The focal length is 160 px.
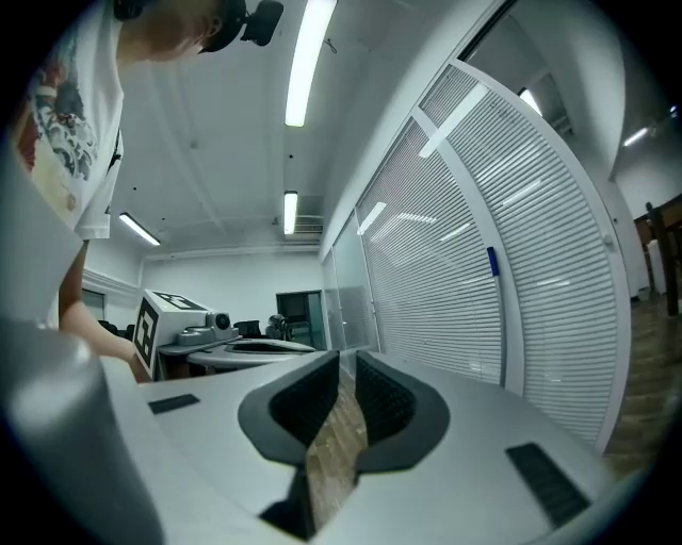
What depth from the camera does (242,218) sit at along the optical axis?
3.411m

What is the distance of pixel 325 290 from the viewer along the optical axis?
3.953 meters

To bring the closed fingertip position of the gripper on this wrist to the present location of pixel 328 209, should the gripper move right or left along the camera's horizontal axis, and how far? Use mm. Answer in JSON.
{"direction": "left", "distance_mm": 301}

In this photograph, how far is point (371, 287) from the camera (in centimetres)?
175.1

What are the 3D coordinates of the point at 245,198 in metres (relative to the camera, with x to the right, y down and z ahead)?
(-2.103, -1.556, 2.946)

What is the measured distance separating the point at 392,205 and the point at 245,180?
9.398 feet

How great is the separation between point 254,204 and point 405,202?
11.030 feet

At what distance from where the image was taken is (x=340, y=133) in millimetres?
2150

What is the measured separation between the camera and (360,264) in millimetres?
1977

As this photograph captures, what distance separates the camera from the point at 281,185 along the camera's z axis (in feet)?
9.382

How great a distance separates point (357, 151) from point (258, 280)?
3.649m

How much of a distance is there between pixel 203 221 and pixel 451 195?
4651mm

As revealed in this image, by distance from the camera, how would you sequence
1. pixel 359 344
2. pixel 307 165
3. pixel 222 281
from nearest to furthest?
pixel 359 344 < pixel 307 165 < pixel 222 281

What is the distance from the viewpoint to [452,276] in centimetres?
81.9

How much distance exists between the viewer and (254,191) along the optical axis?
2.841 m

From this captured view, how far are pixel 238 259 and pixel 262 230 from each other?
1.011 m

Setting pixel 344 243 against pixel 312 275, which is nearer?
pixel 344 243

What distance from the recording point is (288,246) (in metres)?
4.017

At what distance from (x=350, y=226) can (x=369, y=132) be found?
1222 millimetres

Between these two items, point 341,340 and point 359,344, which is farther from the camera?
point 341,340

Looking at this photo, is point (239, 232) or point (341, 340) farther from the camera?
point (239, 232)

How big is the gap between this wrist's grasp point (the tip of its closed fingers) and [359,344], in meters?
2.283

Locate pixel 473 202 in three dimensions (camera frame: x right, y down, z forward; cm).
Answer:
(65.2, -34.3, 63.7)

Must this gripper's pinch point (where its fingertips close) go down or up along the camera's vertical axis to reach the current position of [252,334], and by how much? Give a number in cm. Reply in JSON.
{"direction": "down", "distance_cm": 61.5}

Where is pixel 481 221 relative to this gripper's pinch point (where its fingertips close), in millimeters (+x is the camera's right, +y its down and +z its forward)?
(672, -291, 510)

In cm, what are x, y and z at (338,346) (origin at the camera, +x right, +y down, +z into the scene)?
(-11.5, 162.1, 323.0)

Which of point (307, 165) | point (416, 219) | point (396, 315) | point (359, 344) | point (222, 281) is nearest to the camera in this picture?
point (416, 219)
